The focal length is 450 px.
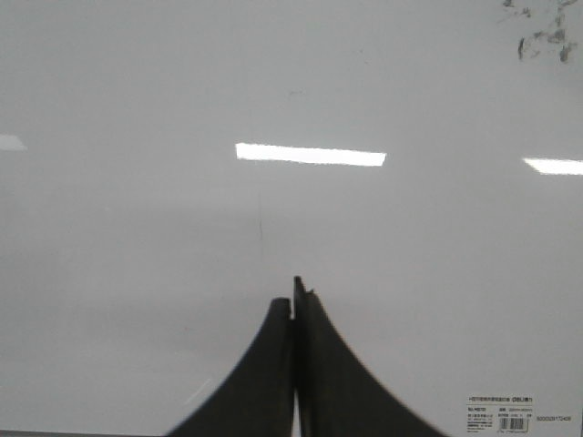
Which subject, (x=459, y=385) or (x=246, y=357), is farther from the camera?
(x=459, y=385)

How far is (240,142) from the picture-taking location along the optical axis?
0.312 m

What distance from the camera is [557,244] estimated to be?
32.5 cm

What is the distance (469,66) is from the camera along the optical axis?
1.034 feet

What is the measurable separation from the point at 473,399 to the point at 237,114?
0.268 metres

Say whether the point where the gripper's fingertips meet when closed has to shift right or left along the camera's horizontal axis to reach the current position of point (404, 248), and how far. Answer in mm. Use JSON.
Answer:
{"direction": "right", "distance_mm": 80}

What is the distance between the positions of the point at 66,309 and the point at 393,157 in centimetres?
25.3

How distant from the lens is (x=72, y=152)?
12.16 inches

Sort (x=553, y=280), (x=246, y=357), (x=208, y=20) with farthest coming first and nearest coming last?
(x=553, y=280)
(x=208, y=20)
(x=246, y=357)

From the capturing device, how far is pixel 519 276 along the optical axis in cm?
32.5

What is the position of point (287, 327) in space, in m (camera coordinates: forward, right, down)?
(0.095, 0.000, 0.025)

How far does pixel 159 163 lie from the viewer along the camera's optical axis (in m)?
0.311

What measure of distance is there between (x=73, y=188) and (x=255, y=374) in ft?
0.905

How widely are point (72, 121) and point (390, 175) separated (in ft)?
0.728

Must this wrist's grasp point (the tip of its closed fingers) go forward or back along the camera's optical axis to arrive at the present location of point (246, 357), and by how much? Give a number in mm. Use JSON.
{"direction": "back", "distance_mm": 32}

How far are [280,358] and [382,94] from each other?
263 millimetres

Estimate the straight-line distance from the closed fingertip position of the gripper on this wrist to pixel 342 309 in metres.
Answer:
0.213

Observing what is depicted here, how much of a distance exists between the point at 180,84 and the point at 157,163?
0.057 metres

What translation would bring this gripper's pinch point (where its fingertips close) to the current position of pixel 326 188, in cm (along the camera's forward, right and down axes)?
(19.9, 2.4, -4.5)

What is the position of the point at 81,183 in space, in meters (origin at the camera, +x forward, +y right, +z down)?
(0.310, -0.142, -0.017)

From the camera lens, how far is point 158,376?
321 mm

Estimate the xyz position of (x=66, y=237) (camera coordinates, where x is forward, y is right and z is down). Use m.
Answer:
(0.313, -0.153, 0.020)

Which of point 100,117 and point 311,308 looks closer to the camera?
point 311,308

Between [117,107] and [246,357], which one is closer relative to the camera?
[246,357]

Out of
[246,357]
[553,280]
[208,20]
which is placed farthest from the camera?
[553,280]

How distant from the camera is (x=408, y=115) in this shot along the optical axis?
0.315 m

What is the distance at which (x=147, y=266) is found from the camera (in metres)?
0.316
